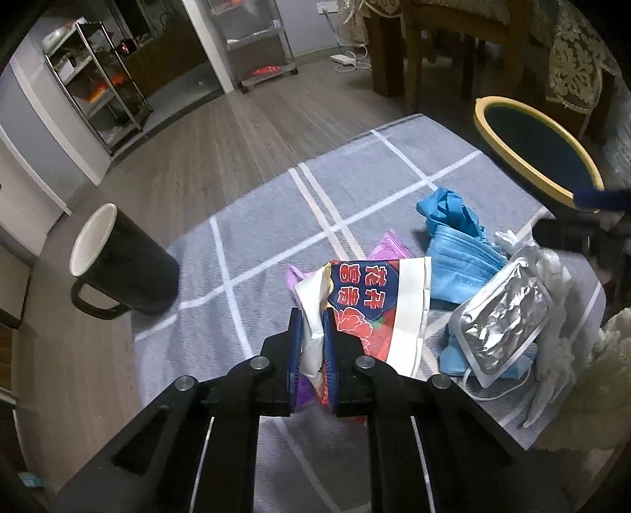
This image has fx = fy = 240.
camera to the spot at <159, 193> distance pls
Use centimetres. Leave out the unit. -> 78.4
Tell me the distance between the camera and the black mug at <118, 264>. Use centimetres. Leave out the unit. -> 16.7
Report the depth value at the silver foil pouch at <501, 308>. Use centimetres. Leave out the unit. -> 13.0
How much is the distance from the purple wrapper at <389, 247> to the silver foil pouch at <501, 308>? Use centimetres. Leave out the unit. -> 11.5
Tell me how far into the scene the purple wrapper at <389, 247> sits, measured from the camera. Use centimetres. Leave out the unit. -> 21.5
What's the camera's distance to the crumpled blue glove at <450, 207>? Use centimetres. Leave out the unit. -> 17.4
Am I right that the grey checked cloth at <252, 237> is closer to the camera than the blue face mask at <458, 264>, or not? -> no
